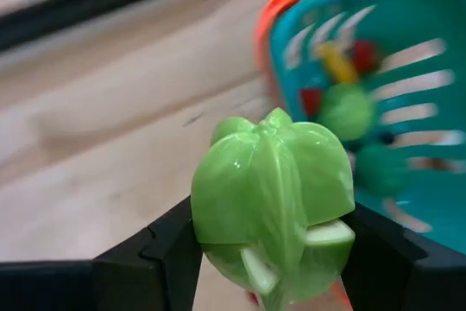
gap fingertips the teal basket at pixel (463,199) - 8.8 inches
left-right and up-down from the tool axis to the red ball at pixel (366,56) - Right 3.9 inches, then up 2.2 inches
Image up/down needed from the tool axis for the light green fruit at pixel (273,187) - Up
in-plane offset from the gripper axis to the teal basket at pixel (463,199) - Right 7.0 inches, then down 2.4 inches
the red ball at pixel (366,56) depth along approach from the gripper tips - 6.8 inches
